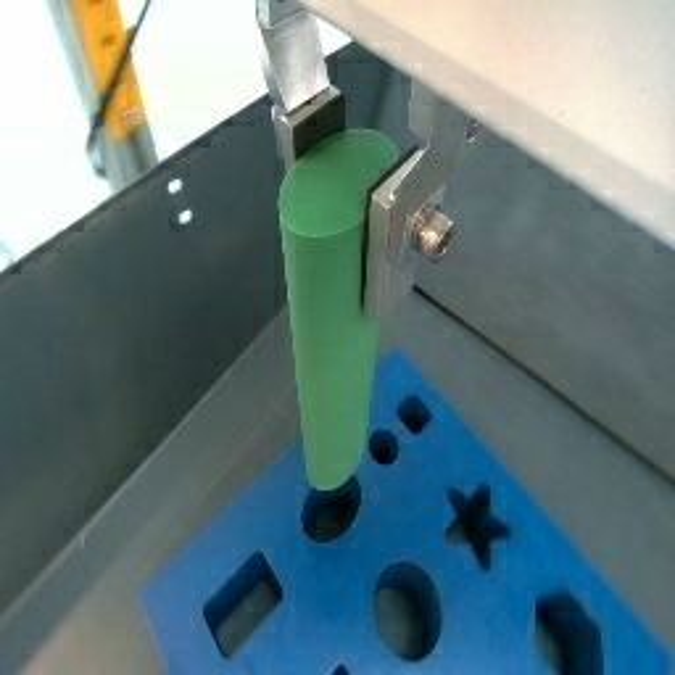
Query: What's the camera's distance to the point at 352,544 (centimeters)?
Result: 26.6 centimeters
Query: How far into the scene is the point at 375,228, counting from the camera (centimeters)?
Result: 11.3 centimeters
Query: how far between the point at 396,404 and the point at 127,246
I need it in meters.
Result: 0.214 meters
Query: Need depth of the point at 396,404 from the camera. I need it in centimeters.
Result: 31.9 centimeters
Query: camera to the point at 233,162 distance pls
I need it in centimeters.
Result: 33.4 centimeters
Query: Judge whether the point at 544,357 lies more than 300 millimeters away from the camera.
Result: yes
